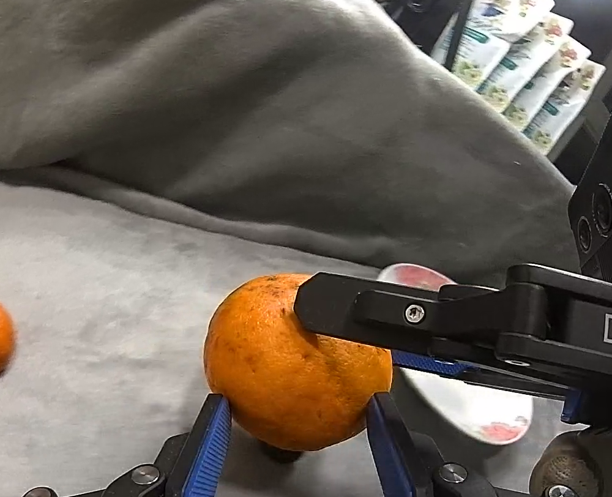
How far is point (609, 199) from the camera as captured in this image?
0.391 feet

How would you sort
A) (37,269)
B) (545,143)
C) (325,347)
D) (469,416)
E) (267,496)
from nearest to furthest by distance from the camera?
(325,347) → (267,496) → (37,269) → (469,416) → (545,143)

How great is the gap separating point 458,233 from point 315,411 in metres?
0.311

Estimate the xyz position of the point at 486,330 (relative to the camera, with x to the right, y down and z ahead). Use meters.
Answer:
(0.039, 0.016, 0.073)

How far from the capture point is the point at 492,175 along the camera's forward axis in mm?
329

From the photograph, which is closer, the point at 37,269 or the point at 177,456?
the point at 177,456

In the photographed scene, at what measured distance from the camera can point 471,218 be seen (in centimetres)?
36.0

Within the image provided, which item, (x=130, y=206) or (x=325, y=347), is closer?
(x=325, y=347)

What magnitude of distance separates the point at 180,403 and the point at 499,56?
0.529 metres

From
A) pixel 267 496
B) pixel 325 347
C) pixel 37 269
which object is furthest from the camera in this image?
pixel 37 269

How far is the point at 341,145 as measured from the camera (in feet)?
0.897

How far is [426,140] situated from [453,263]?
16.7 cm

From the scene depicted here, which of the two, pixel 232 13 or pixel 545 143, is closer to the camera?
pixel 232 13

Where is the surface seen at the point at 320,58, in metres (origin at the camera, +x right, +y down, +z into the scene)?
(0.010, -0.132, 0.237)

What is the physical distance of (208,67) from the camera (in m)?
0.213

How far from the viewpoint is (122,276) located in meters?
0.210

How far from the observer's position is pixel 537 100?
467 mm

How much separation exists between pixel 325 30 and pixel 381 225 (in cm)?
18.5

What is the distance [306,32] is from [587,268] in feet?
0.699

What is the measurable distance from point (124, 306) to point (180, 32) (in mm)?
167

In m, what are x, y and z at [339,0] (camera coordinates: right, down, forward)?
(0.024, -0.176, 0.224)

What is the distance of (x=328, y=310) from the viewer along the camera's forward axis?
0.363ft

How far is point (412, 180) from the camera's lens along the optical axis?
0.312 meters
